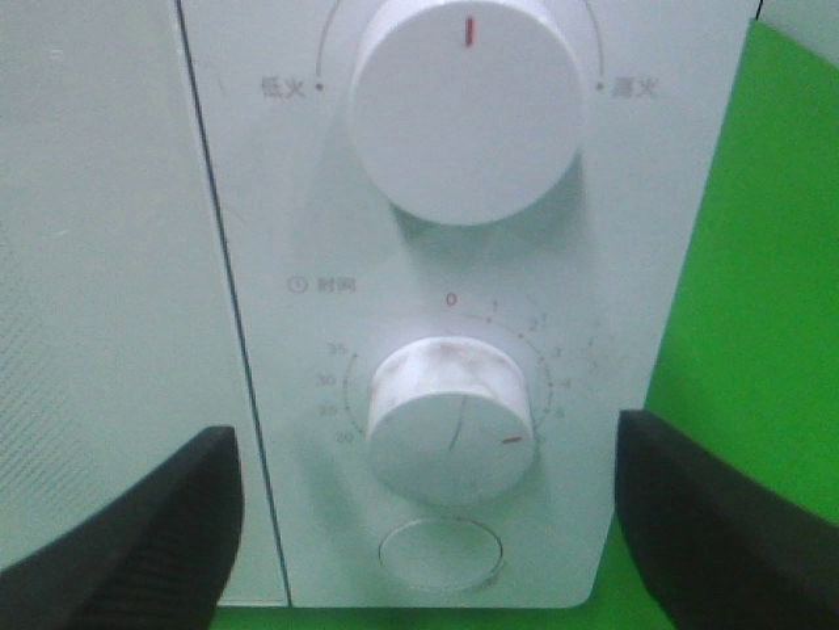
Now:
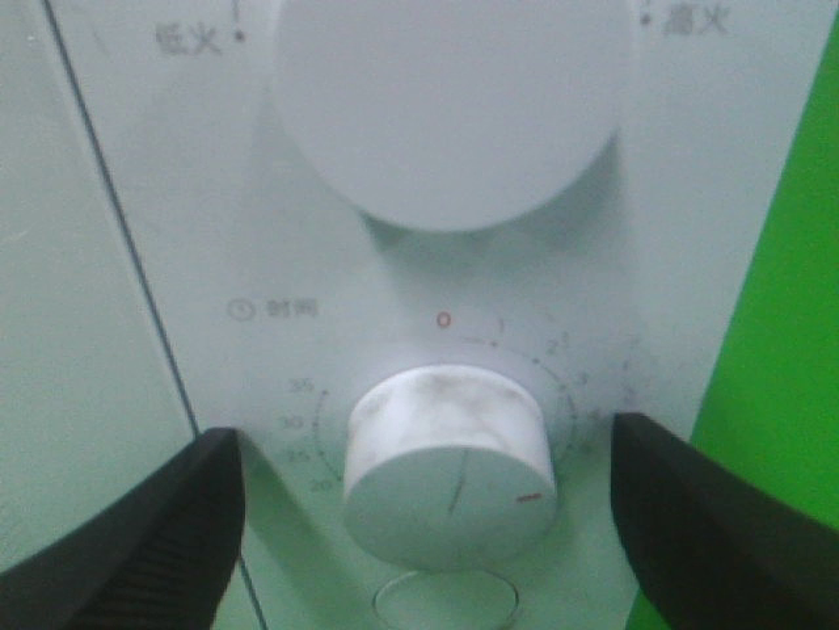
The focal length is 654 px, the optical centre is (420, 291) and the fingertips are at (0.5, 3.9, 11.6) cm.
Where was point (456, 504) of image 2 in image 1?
[456, 443]
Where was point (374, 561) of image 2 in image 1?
[384, 506]
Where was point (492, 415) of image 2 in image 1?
[486, 373]
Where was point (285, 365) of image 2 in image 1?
[326, 331]
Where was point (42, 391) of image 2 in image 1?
[136, 349]
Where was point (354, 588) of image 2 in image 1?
[365, 536]
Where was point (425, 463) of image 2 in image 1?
[433, 407]
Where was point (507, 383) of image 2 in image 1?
[498, 353]
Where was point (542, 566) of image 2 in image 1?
[522, 519]
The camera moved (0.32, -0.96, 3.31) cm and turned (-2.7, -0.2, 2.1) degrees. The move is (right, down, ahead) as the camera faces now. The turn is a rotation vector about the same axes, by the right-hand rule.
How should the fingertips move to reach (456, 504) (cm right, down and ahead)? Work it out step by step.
Same point in image 1: (456, 443)
Lens distortion: small
Corrected for the turn = (456, 443) rotated by (2.7, 0.2, -2.1) degrees = (463, 409)
Disparity in y = 409 - 504 = -95 px
Pixels from centre = 409 - 291 = 118 px
Depth = (focal length × move down - pixels from centre × move ahead) / disparity = (654 × (-0.96) - 118 × 3.31) / (-95) = (-627.84 - 390.58) / (-95) = -1018.42 / (-95) = 10.7 cm
Right of the camera = (x - centre x) × depth / focal length = (456 - 420) × 10.7 / 654 = 0.6 cm
Down from the camera = (y - centre y) × depth / focal length = (504 - 291) × 10.7 / 654 = 3.5 cm
Offset = (right, down, depth) - fingertips = (0.6, 3.5, 10.7) - (0.5, 3.9, 11.6) = (0.1, -0.4, -0.9) cm
Is that point where the fingertips would close? yes
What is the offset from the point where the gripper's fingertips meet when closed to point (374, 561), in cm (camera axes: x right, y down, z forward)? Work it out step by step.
Same point in image 1: (384, 506)
Lens distortion: small
Corrected for the turn = (384, 506) rotated by (2.7, 0.2, -2.1) degrees = (394, 473)
Disparity in y = 473 - 561 = -88 px
Pixels from centre = 473 - 291 = 182 px
Depth = (focal length × move down - pixels from centre × move ahead) / disparity = (654 × (-0.96) - 182 × 3.31) / (-88) = (-627.84 - 602.42) / (-88) = -1230.26 / (-88) = 14.0 cm
Right of the camera = (x - centre x) × depth / focal length = (374 - 420) × 14.0 / 654 = -1.0 cm
Down from the camera = (y - centre y) × depth / focal length = (561 - 291) × 14.0 / 654 = 5.8 cm
Offset = (right, down, depth) - fingertips = (-1.0, 5.8, 14.0) - (0.5, 3.9, 11.6) = (-1.5, 1.9, 2.4) cm
Is that point where the fingertips would close? no
